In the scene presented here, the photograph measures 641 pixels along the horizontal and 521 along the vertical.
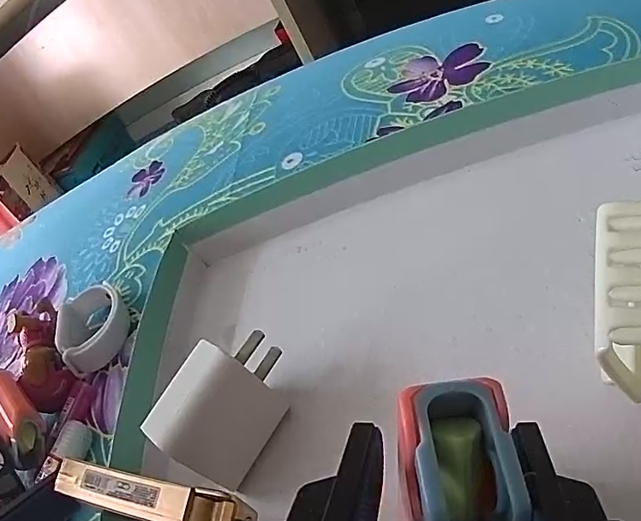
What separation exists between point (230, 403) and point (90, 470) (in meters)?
0.061

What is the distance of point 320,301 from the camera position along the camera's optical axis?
0.772 feet

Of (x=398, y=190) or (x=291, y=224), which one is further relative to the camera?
(x=291, y=224)

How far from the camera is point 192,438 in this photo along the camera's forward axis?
17.1 centimetres

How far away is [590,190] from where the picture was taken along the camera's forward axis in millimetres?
200

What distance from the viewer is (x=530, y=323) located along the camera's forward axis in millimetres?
174

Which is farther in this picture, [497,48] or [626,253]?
[497,48]

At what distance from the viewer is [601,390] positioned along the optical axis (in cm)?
14.4

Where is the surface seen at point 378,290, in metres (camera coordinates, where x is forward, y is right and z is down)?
(0.221, 0.024, 0.013)

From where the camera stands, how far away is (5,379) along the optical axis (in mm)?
267

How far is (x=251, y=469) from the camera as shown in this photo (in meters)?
0.193

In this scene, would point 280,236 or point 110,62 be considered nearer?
point 280,236

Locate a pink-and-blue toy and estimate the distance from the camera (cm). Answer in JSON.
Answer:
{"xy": [464, 486], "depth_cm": 8.9}

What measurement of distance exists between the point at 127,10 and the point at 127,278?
4.312 feet

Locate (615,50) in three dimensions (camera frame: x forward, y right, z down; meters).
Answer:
(0.255, 0.165, -0.129)

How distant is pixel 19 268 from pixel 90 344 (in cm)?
26.3

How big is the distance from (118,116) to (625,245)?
1.923 meters

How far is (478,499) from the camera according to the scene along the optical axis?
87 mm
